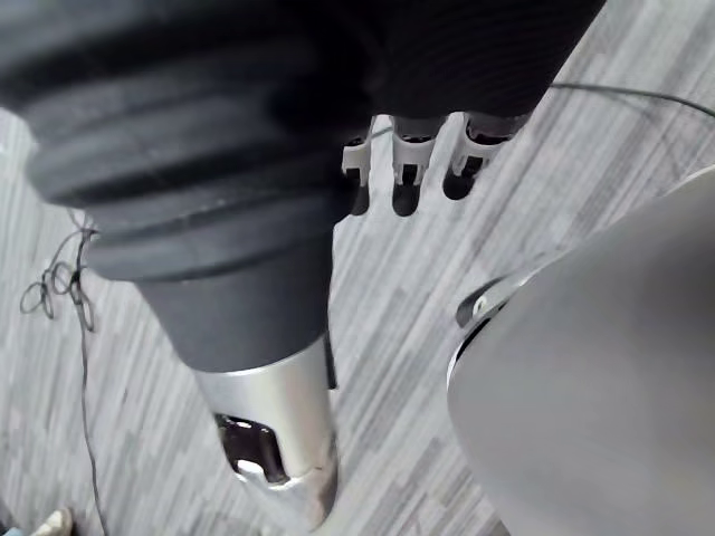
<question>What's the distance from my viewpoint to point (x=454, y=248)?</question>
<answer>It's 58.3 cm away.</answer>
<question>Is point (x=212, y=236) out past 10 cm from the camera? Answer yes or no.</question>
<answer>No.</answer>
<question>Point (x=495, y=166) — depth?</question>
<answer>Point (x=495, y=166) sits about 54.5 cm away.</answer>
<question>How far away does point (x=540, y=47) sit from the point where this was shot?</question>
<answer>Estimated at 7.2 cm.</answer>
